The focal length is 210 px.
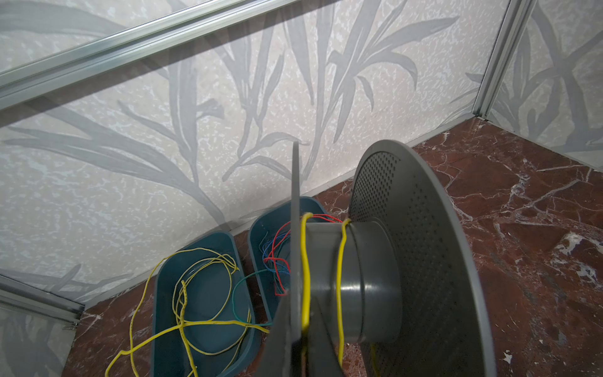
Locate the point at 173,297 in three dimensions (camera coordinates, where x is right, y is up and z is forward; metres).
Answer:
(-0.250, -0.201, 0.416)

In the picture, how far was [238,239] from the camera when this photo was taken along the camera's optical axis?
1.688 feet

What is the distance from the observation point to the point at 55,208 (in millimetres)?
377

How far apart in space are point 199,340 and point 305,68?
1.668 feet

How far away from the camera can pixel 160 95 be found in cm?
34.3

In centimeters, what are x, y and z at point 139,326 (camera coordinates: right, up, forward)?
(-32.8, -26.4, 43.1)

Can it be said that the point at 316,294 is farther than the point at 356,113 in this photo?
No

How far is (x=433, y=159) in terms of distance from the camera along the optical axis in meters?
0.539

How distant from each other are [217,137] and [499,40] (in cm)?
71.2

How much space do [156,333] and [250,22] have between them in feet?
1.620

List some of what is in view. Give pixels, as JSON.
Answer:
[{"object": "grey spool", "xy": [375, 277]}]

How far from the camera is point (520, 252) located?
362 mm

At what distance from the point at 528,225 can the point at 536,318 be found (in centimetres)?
15.8

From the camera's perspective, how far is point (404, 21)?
0.425 metres

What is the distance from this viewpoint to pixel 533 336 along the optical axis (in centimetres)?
29.3

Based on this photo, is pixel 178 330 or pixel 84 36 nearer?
pixel 84 36

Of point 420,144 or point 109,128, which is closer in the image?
point 109,128

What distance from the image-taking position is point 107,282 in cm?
51.2
